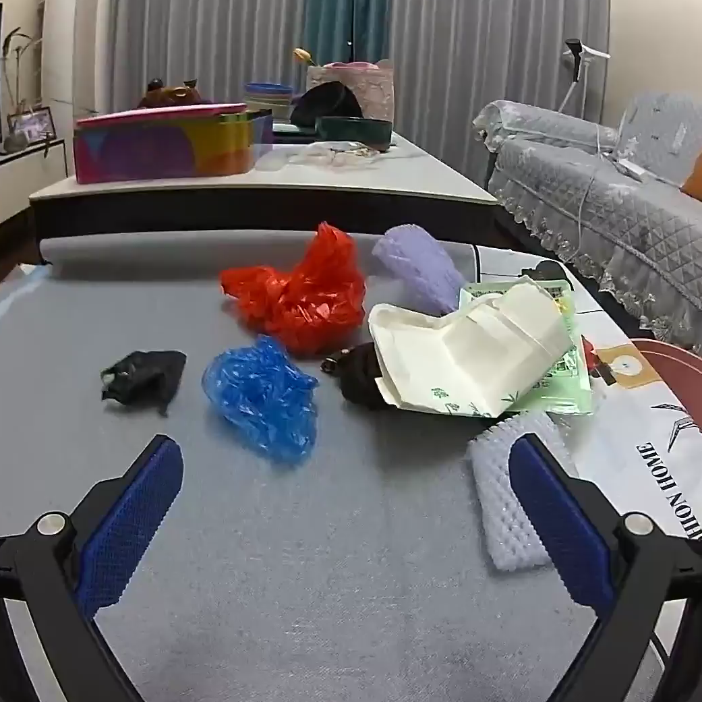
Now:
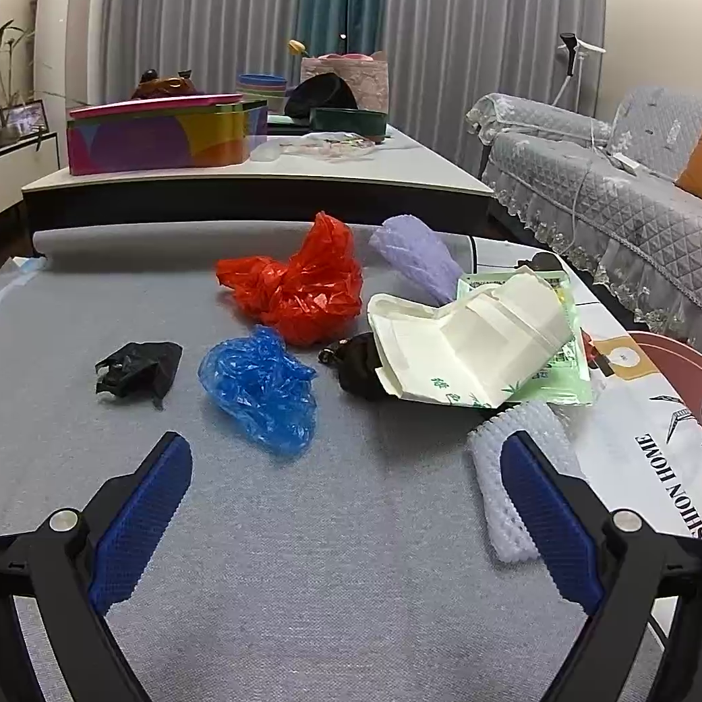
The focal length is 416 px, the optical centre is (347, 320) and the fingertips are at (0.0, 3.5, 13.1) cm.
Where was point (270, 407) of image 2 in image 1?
[272, 415]
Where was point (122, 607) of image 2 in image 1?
[117, 610]
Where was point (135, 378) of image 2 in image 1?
[141, 386]
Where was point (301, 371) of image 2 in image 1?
[302, 381]
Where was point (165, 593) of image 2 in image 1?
[165, 597]
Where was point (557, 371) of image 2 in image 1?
[557, 380]
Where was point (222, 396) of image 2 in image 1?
[225, 404]
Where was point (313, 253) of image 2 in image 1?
[316, 264]
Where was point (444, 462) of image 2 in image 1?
[443, 472]
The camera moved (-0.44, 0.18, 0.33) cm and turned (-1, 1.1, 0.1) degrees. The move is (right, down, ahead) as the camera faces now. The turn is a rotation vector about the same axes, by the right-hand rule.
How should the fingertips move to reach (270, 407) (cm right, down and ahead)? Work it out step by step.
In image 1: (272, 415)
Lens distortion: small
Corrected for the turn = (272, 415) rotated by (1, -1.1, -0.1) degrees = (264, 408)
Parallax in x = 264 - 270 = -6 px, too small to triangulate
Depth ~ 23.5 cm
Right of the camera ~ -4.5 cm
Down from the camera ~ 5.0 cm
From the fingertips = (right, down, depth) - fingertips = (-4.5, 5.0, 23.5) - (0.0, 3.5, 13.1) = (-4.5, 1.5, 10.4) cm
Between the fingers? no
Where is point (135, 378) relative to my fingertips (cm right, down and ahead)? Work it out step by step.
In image 1: (141, 386)
Lens distortion: too large to triangulate
Depth ~ 25.3 cm
Right of the camera ~ -14.3 cm
Down from the camera ~ 3.9 cm
From the fingertips = (right, down, depth) - fingertips = (-14.3, 3.9, 25.3) - (0.0, 3.5, 13.1) = (-14.3, 0.4, 12.2) cm
Between the fingers? no
